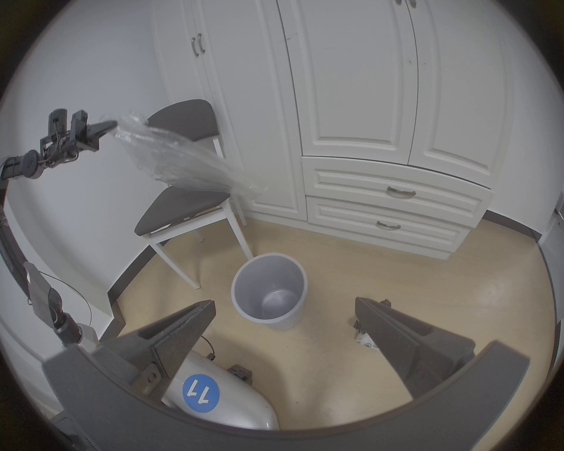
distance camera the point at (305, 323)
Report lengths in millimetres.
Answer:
523 mm
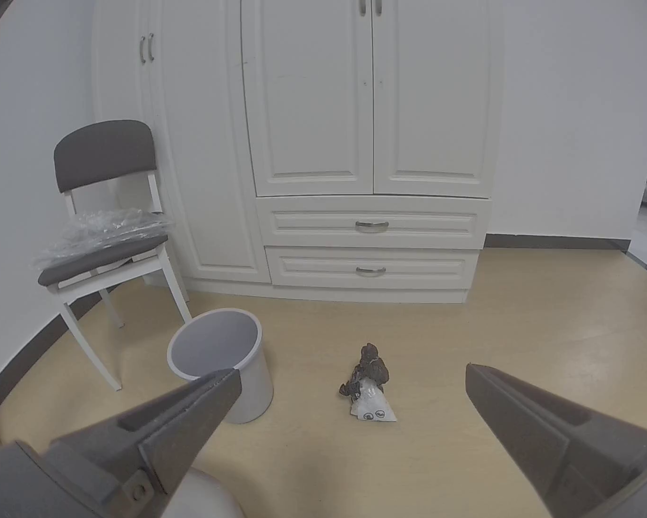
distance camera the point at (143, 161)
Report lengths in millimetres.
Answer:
746 mm
